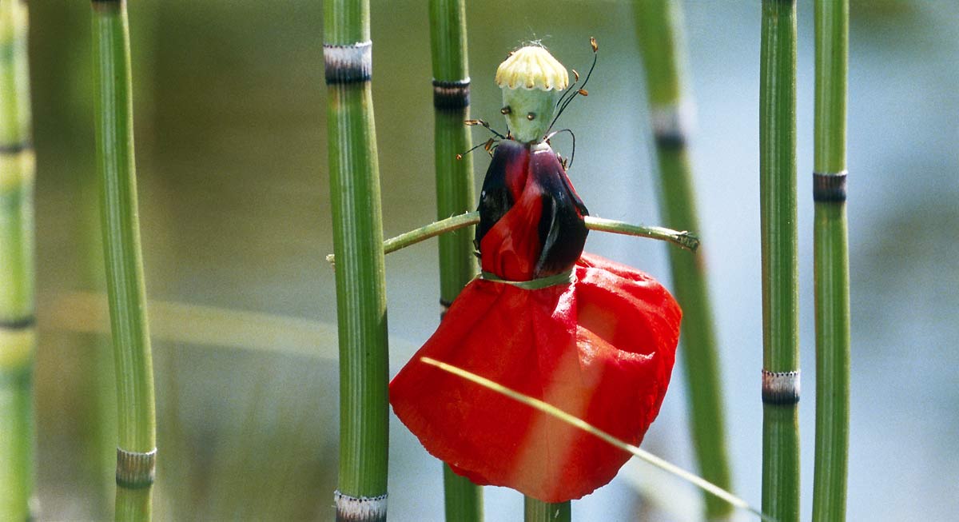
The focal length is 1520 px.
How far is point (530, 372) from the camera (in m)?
0.289
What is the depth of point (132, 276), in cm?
29.4
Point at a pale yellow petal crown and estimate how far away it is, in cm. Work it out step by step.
Pixel: (532, 70)
Opposite edges: (497, 69), (567, 73)
Apparent span = sqrt((567 - 497)**2 + (73 - 69)**2) = 70 px
Physical span ~ 1.3 cm
Distance from the camera = focal length * physical span / apparent span = 1520 * 1.3 / 70 = 28.2 cm
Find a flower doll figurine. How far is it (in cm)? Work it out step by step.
Pixel: (539, 325)
Opposite edges: (539, 498), (543, 49)
Apparent span = sqrt((543 - 539)**2 + (498 - 49)**2) = 449 px
Physical span ~ 8.6 cm
Distance from the camera = focal length * physical span / apparent span = 1520 * 8.6 / 449 = 29.1 cm
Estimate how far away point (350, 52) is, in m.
0.271
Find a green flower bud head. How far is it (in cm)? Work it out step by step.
Pixel: (531, 91)
Opposite edges: (526, 142), (535, 45)
Apparent span = sqrt((535 - 526)**2 + (142 - 45)**2) = 97 px
Physical span ~ 1.8 cm
Distance from the camera = focal length * physical span / apparent span = 1520 * 1.8 / 97 = 28.2 cm
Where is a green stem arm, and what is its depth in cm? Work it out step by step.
Pixel: (590, 223)
Opposite edges: (326, 257), (691, 234)
Apparent span = sqrt((691 - 326)**2 + (257 - 234)**2) = 366 px
Physical span ~ 7.1 cm
Distance from the camera = focal length * physical span / apparent span = 1520 * 7.1 / 366 = 29.5 cm
